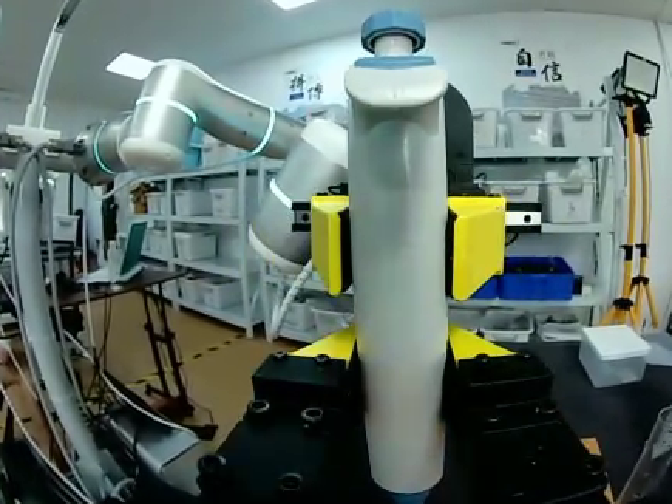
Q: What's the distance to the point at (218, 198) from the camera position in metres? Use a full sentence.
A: The estimated depth of the point at (218, 198) from the camera is 2.60 m.
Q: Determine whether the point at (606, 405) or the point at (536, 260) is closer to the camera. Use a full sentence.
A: Looking at the point at (606, 405) and the point at (536, 260), the camera sits closer to the point at (606, 405).
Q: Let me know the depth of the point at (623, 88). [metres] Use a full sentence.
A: The camera is separated from the point at (623, 88) by 0.94 m.
